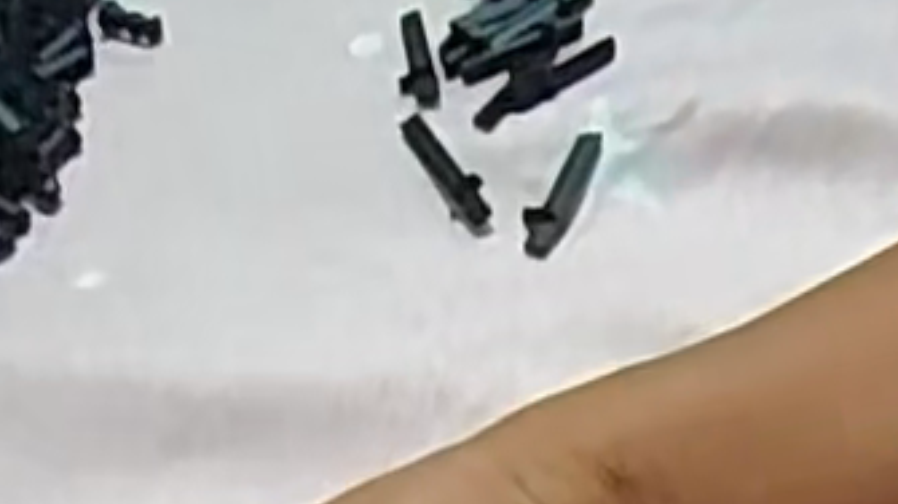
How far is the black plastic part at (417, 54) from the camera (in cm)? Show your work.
Edges: (418, 10), (420, 109)
Real size ≈ 2.5 cm
Size in pixels = sqrt((420 - 418)^2 + (109 - 10)^2) = 99 px
Focal length ≈ 1750 px
Distance from the camera = focal length * real size / size in pixels = 1750 * 2.5 / 99 = 44.2 cm
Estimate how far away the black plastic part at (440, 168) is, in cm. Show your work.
Edges: (412, 113), (488, 234)
Real size ≈ 3.5 cm
Size in pixels = sqrt((488 - 412)^2 + (234 - 113)^2) = 143 px
Distance from the camera = focal length * real size / size in pixels = 1750 * 3.5 / 143 = 42.8 cm
